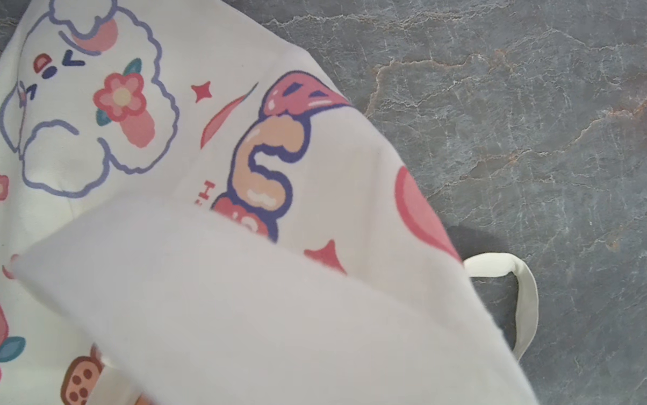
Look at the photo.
If I'm looking through this camera, how far away is the surface at column 594, row 182, in cm? Roughly is fine. Leave out the unit. 40
The surface at column 76, row 150 is how far from the surface at column 599, row 181, in cm? Roughly is fine. Leave out the unit. 51
Give the depth of the surface at column 599, row 181 relative to the camera. Give it in cm. Roughly is fine. Leave out the unit. 40
need distance the surface at column 170, row 65 to the surface at column 582, row 27
Give it in cm. Roughly is fine. Leave out the unit. 44
How much further away from here is the surface at column 582, row 27 than the surface at column 170, row 65, in cm? Roughly is fine. Leave out the unit. 13
How far does the surface at column 76, row 150 lie from the point of view of this shot, in cm? Roughly is fine. Leave out the unit. 25
Roughly how far is the surface at column 594, row 182 from the surface at column 84, row 77 in the actual scene, in cm? Roughly is fine. Leave out the unit. 50
How far away does the surface at column 11, row 117 sit from the point where this was shot, in cm? Roughly is fine. Leave out the unit. 25
